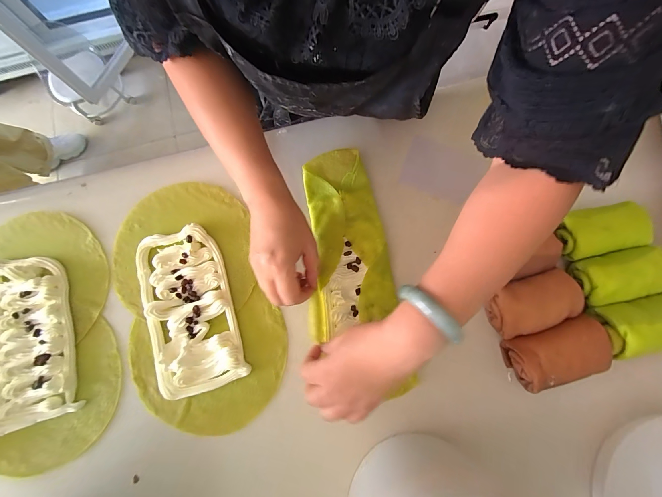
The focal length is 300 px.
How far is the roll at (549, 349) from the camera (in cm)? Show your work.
Edges: (507, 366), (608, 332)
Physical span ≈ 12.8 cm
Span in pixels = sqrt((608 - 507)^2 + (366 - 332)^2) = 107 px
Depth = focal length * physical span / span in pixels = 300 * 12.8 / 107 = 35.9 cm
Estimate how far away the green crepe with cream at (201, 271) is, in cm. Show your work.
Edges: (175, 184), (226, 434)
Physical span ≈ 34.0 cm
Span in pixels = sqrt((226 - 175)^2 + (434 - 184)^2) = 255 px
Depth = focal length * physical span / span in pixels = 300 * 34.0 / 255 = 40.0 cm
